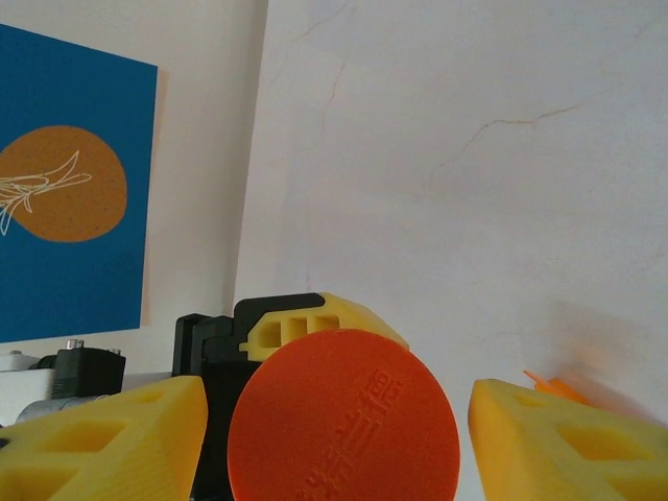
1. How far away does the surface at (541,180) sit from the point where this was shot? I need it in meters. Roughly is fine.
0.30 meters
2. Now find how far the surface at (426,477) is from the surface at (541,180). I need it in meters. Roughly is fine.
0.27 meters
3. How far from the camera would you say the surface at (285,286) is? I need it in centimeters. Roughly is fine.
56 centimeters
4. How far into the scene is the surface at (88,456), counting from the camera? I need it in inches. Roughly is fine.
2 inches
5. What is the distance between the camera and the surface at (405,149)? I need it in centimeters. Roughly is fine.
40 centimeters
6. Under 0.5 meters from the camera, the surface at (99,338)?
no
